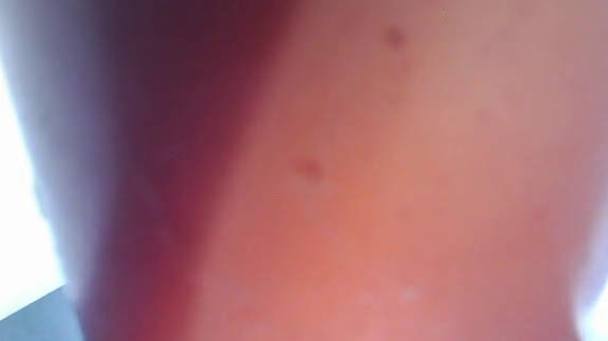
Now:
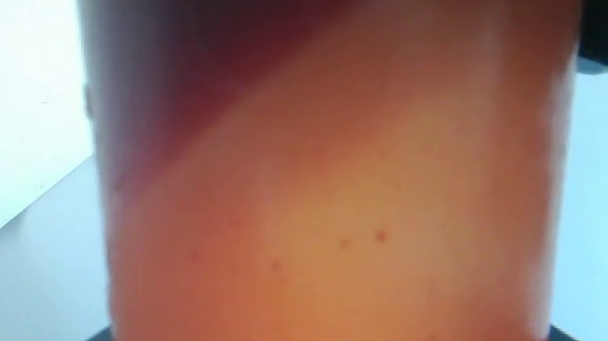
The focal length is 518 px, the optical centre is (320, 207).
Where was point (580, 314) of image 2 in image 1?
out of view
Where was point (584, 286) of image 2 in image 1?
out of view
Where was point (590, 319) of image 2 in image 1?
out of view
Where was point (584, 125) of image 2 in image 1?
out of view
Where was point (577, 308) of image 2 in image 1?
out of view
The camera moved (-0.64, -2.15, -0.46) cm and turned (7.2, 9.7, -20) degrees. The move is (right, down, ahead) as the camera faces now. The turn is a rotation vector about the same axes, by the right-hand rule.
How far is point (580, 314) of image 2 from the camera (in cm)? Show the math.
Match in image 1: out of view, so can't triangulate
Estimated depth ≈ 45.1 cm
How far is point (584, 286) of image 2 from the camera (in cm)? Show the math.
Match in image 1: out of view, so can't triangulate
Estimated depth ≈ 44.8 cm
